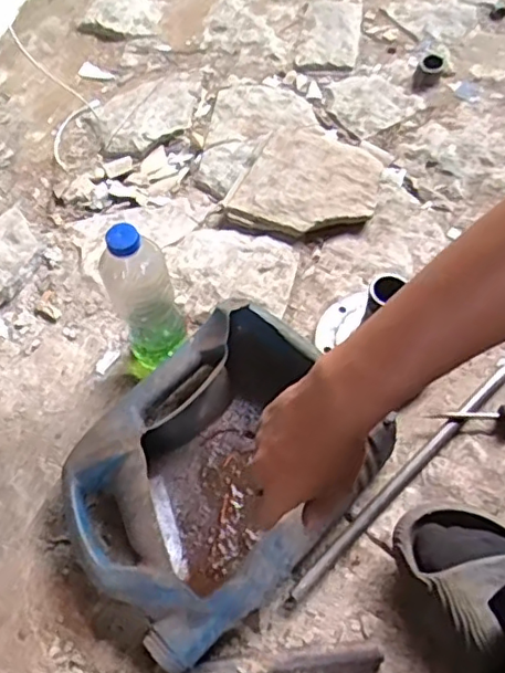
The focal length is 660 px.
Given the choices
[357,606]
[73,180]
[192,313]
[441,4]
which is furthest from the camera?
[441,4]

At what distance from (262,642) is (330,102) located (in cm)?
74.6

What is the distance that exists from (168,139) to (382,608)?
0.70m

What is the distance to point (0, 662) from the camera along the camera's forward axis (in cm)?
64.5

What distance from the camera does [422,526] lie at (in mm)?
618

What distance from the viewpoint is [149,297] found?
25.76 inches

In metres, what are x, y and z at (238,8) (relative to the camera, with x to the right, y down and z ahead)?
(-0.024, -0.569, 1.105)

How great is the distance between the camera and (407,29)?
1054 mm

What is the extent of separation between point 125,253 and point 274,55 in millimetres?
617

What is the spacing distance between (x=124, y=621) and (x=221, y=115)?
71.4cm

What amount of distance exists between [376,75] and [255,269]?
0.42 meters

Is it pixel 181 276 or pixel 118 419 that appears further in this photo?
pixel 181 276

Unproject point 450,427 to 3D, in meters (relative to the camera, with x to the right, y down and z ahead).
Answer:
(0.205, 0.093, 0.704)

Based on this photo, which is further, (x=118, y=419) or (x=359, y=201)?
(x=359, y=201)

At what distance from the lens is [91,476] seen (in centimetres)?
66.6

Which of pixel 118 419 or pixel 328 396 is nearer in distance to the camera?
pixel 328 396

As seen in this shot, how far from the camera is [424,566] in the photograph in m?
0.60

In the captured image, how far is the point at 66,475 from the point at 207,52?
738mm

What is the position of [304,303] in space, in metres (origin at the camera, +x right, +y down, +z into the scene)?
(0.064, -0.042, 0.824)

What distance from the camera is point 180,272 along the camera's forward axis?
2.723ft

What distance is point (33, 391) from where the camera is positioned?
2.556 ft

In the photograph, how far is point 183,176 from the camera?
37.47 inches

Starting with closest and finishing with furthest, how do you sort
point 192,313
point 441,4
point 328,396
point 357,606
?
1. point 328,396
2. point 357,606
3. point 192,313
4. point 441,4
